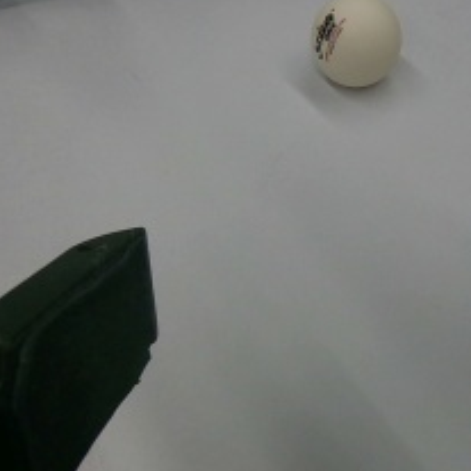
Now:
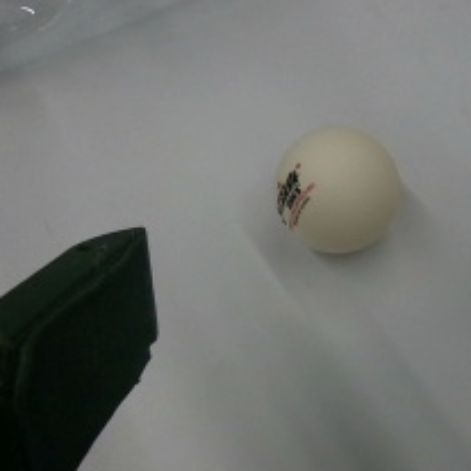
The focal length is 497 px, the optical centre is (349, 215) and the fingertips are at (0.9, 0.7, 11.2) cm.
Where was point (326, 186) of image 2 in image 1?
[353, 21]
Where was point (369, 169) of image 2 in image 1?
[382, 13]
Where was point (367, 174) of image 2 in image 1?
[381, 15]
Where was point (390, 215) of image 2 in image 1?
[391, 65]
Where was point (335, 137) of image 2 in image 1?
out of view
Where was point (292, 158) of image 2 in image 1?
[329, 6]
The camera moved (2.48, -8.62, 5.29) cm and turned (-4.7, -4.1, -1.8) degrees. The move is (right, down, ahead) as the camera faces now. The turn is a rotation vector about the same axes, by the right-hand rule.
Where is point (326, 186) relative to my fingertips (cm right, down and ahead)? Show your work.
Same point in image 1: (353, 21)
Lens distortion: small
Without the rotation = (353, 21) rotated by (4.7, 4.1, 1.8) degrees = (396, -28)
Disparity in y = -28 - 186 = -214 px
Pixels from centre = -28 - 215 = -243 px
Depth = (focal length · move down - pixels from centre · move ahead) / disparity = (497 · (-8.62) - (-243) · 5.29) / (-214) = (-4284.14 - (-1285.47)) / (-214) = -2998.67 / (-214) = 14.0 cm
Right of the camera = (x - centre x) · depth / focal length = (326 - 349) · 14.0 / 497 = -0.6 cm
Down from the camera = (y - centre y) · depth / focal length = (186 - 215) · 14.0 / 497 = -0.8 cm
Offset = (right, down, depth) - fingertips = (-0.6, -0.8, 14.0) - (0.9, 0.7, 11.2) = (-1.5, -1.5, 2.8) cm
Between the fingers? no
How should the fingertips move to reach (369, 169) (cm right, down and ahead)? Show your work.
Same point in image 1: (382, 13)
Lens distortion: small
Without the rotation = (382, 13) rotated by (4.7, 4.1, 1.8) degrees = (427, -36)
Disparity in y = -36 - 169 = -205 px
Pixels from centre = -36 - 215 = -251 px
Depth = (focal length · move down - pixels from centre · move ahead) / disparity = (497 · (-8.62) - (-251) · 5.29) / (-205) = (-4284.14 - (-1327.79)) / (-205) = -2956.35 / (-205) = 14.4 cm
Right of the camera = (x - centre x) · depth / focal length = (369 - 349) · 14.4 / 497 = 0.6 cm
Down from the camera = (y - centre y) · depth / focal length = (169 - 215) · 14.4 / 497 = -1.3 cm
Offset = (right, down, depth) - fingertips = (0.6, -1.3, 14.4) - (0.9, 0.7, 11.2) = (-0.3, -2.0, 3.2) cm
Between the fingers? no
